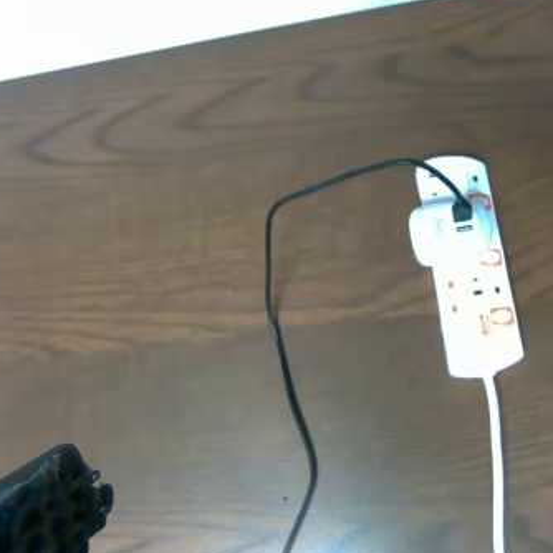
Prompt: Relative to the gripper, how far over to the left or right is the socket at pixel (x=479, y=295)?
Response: Maybe 0.121 m right.

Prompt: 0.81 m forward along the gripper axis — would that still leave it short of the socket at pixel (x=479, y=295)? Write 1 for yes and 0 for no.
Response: 0

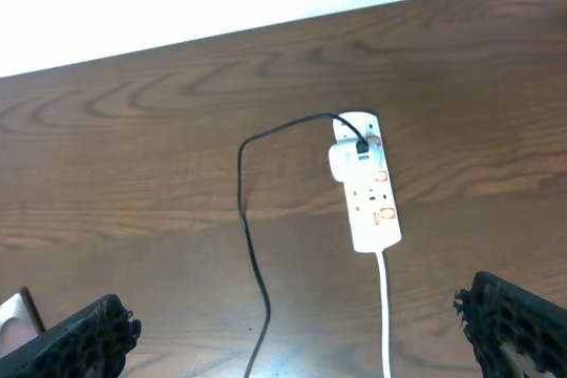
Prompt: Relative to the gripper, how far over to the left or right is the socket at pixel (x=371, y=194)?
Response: Maybe 0.118 m right.

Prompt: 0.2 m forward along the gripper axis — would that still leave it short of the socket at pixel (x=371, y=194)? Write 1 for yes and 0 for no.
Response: 1

